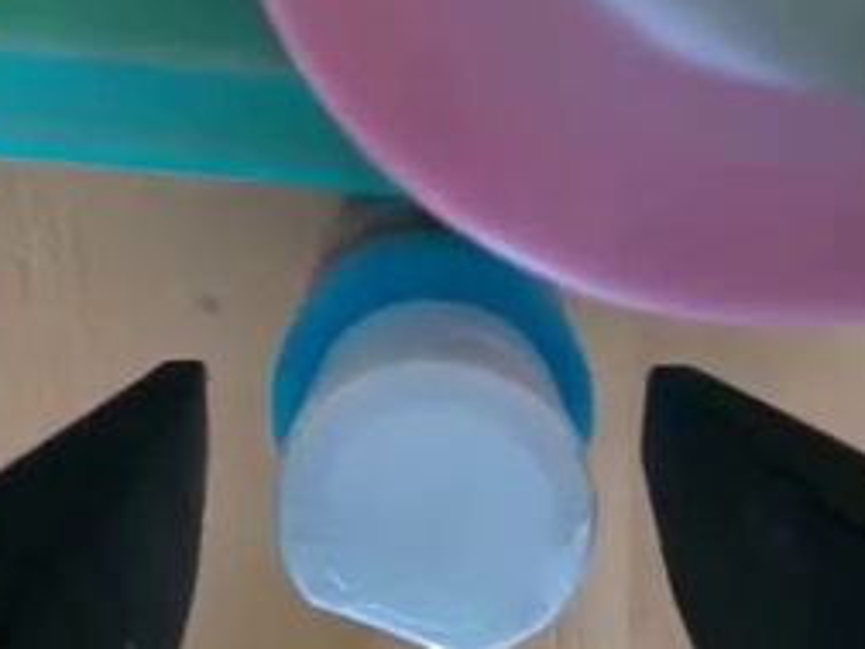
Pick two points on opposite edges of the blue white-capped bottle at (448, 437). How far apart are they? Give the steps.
Actual size ≈ 2.6 cm
Edge pixels: (276, 437), (592, 437)
Size in pixels = 592 − 276 = 316 px
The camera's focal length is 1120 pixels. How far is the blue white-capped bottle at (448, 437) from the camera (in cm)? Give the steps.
Distance = focal length × actual size ÷ size in pixels = 1120 × 2.6 ÷ 316 = 9.2 cm
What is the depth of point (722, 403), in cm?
9.5
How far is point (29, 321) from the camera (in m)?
0.197
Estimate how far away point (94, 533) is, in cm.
7.1
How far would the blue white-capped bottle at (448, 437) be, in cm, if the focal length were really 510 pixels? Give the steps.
Distance = focal length × actual size ÷ size in pixels = 510 × 2.6 ÷ 316 = 4.2 cm
